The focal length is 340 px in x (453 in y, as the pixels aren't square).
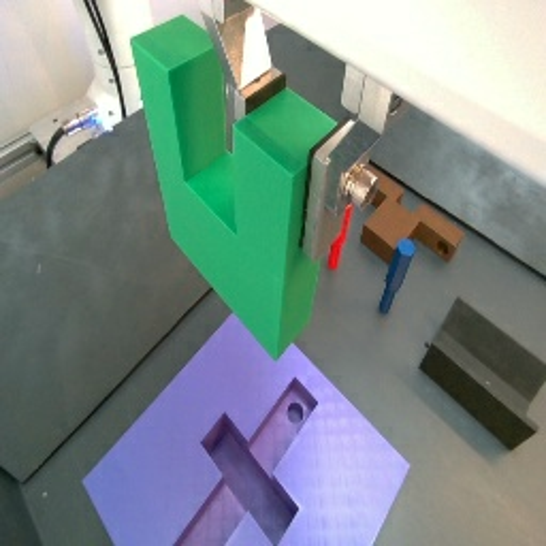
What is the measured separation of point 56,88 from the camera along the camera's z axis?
0.712 m

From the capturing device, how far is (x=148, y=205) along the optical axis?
0.440 m

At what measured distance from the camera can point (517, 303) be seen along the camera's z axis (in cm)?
48.7

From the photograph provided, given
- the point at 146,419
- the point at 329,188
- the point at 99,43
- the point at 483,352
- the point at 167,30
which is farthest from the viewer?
the point at 99,43

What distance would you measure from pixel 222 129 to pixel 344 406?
0.261 metres

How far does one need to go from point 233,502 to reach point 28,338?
0.260 meters

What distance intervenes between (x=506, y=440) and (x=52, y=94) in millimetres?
920

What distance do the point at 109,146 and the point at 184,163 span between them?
0.284 metres

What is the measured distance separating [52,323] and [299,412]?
294 millimetres

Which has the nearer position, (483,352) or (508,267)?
(483,352)

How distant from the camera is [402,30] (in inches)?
2.57

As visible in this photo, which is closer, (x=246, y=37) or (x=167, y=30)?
(x=246, y=37)

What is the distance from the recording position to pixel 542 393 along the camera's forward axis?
1.384ft

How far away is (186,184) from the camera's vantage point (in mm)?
189

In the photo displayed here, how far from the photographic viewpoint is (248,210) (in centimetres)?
15.2

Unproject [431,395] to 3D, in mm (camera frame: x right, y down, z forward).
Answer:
(210, 114, 421)

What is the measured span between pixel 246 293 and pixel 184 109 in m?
0.080

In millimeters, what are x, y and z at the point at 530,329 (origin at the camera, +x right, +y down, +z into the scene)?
(372, 57, 466)

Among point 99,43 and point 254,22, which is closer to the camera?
point 254,22

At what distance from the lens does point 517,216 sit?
513 mm

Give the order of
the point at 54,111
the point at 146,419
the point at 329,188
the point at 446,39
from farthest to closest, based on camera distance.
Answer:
the point at 54,111, the point at 146,419, the point at 329,188, the point at 446,39

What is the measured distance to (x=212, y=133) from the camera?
18.9 centimetres

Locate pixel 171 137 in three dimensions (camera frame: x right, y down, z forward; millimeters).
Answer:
(-50, -55, 177)
